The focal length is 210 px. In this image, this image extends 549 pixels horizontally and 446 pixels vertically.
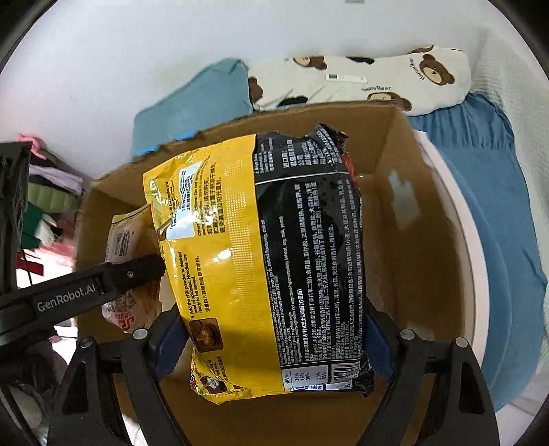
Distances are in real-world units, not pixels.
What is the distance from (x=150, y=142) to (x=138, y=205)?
84.7cm

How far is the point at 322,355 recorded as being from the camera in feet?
0.261

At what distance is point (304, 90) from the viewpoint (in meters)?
0.654

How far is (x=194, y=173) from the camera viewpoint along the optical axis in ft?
0.279

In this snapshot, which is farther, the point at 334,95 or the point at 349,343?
the point at 334,95

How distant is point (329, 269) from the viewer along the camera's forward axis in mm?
76

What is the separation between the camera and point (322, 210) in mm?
75

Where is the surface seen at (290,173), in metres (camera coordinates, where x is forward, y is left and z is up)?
(0.077, -0.006, 0.022)

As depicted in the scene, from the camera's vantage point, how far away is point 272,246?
7.7 centimetres

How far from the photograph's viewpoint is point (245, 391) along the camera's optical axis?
0.094m

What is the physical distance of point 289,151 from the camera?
81 millimetres

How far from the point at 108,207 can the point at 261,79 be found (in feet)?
2.511

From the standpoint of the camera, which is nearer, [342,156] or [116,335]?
[342,156]

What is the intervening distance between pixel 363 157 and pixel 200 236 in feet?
0.535

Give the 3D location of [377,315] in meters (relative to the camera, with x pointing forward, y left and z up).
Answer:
(0.079, -0.044, -0.036)

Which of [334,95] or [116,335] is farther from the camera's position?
[334,95]

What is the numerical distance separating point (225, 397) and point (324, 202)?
0.391 feet
